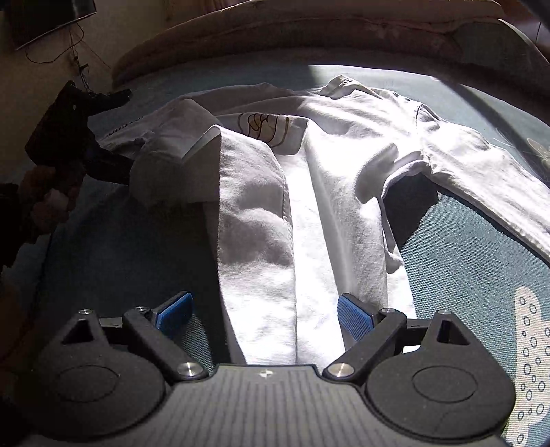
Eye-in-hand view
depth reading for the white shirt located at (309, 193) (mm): 214
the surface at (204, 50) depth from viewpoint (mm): 837
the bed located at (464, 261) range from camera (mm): 152
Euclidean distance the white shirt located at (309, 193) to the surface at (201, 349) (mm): 148
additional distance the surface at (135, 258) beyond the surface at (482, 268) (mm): 59
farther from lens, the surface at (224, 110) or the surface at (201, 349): surface at (224, 110)
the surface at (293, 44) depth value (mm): 734
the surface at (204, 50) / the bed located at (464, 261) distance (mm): 1115
